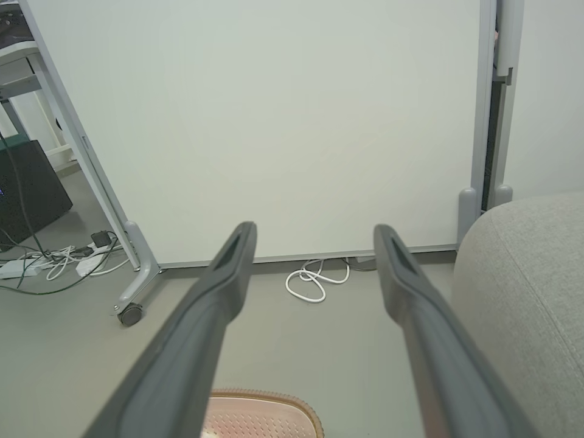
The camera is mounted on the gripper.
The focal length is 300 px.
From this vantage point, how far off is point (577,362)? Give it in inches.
8.3 in

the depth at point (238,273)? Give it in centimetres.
8.6 cm

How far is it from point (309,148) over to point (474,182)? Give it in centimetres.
40.8 cm

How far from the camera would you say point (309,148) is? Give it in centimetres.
72.0 cm

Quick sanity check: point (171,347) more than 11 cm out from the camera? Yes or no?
no

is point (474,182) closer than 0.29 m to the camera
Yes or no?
no

